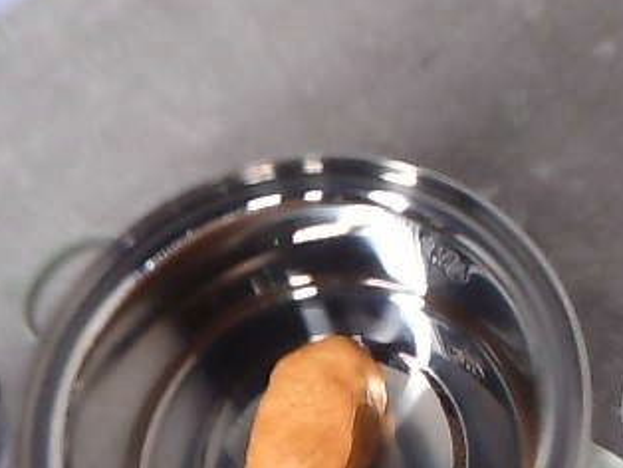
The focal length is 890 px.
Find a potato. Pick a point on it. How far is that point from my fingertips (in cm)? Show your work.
Where the fingertips would meet: at (322, 401), depth: about 13.4 cm
Potato: at (318, 419), depth: about 38.8 cm
Ahead = object depth - fingertip depth = 38.8 - 13.4 = 25.4 cm
Right of the fingertips: about -0.2 cm
Down from the fingertips: about 5.7 cm
Straight-line distance = sqrt(ahead^2 + right^2 + down^2) = sqrt(25.4^2 + (-0.2)^2 + 5.7^2) = 26.0 cm
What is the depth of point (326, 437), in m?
0.38
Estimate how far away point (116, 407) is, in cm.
41.9
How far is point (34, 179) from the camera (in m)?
0.65
